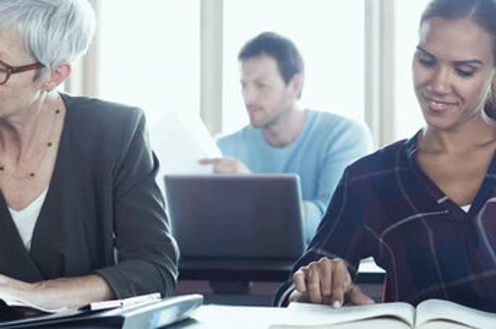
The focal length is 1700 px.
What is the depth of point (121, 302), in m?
2.037
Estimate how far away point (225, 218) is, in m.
2.938
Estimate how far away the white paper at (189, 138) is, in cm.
310.0
